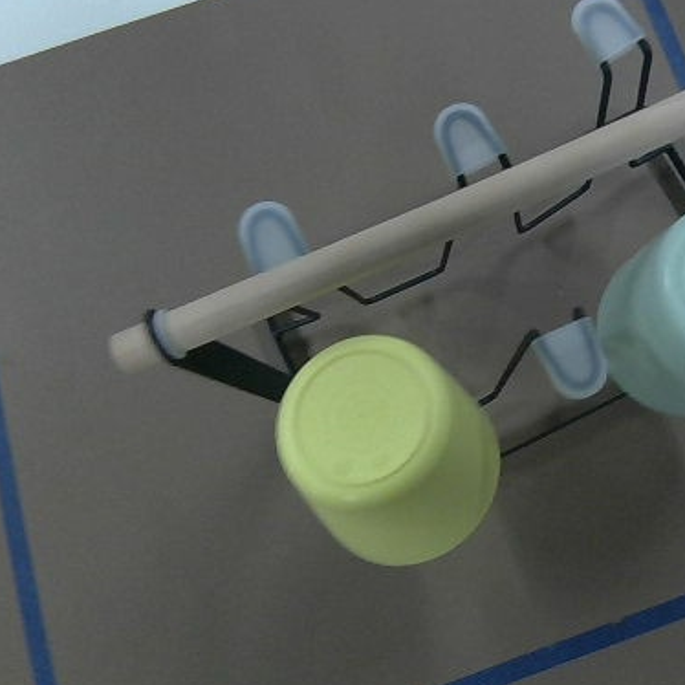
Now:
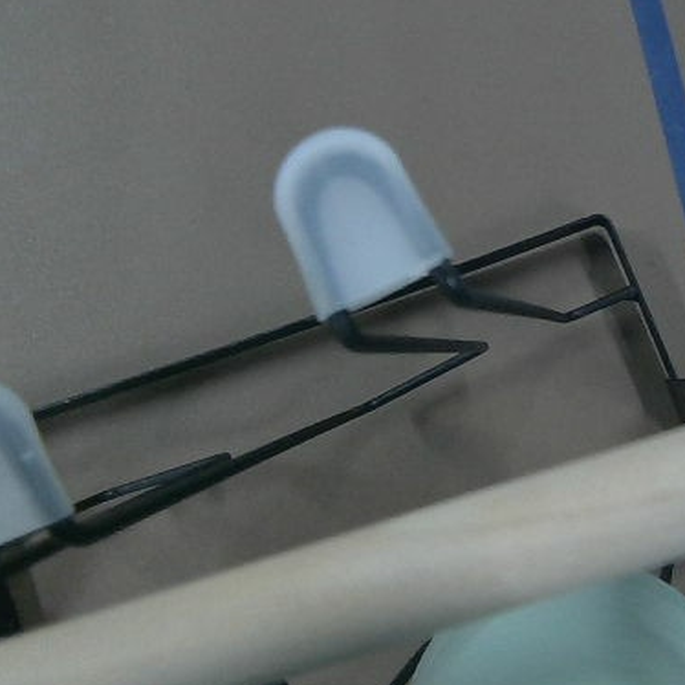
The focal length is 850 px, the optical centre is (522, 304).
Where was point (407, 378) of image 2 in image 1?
[537, 219]
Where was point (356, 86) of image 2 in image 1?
[479, 55]
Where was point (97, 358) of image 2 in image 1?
[338, 232]
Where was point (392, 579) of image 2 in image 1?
[664, 116]
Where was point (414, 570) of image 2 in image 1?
[671, 112]
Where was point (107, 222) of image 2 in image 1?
[332, 150]
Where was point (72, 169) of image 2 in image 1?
[304, 121]
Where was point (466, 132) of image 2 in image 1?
[550, 74]
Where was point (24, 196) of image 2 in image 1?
[274, 141]
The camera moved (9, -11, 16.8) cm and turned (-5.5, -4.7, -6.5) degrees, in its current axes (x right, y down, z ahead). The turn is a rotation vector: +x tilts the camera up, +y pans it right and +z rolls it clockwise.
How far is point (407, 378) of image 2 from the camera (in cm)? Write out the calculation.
Match in image 1: (537, 219)
Lens distortion: small
Corrected for the turn = (537, 219) rotated by (5.5, 4.7, 6.5) degrees = (622, 141)
Shift in y = 141 − 378 = -237 px
Pixels from centre = 141 − 304 = -163 px
Depth = (focal length × move down − pixels from centre × move ahead) ÷ shift = (850 × (-11) − (-163) × 16.8) ÷ (-237) = (-9350 − (-2738.4)) ÷ (-237) = -6611.6 ÷ (-237) = 27.9 cm
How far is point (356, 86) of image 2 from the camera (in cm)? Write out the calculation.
Match in image 1: (479, 55)
Lens distortion: small
Corrected for the turn = (479, 55) rotated by (5.5, 4.7, 6.5) degrees = (583, -36)
Shift in x = 583 − 356 = 227 px
Pixels from centre = 583 − 522 = 61 px
Depth = (focal length × move right − pixels from centre × move ahead) ÷ shift = (850 × 9 − 61 × 16.8) ÷ 227 = (7650 − 1024.8) ÷ 227 = 6625.2 ÷ 227 = 29.2 cm
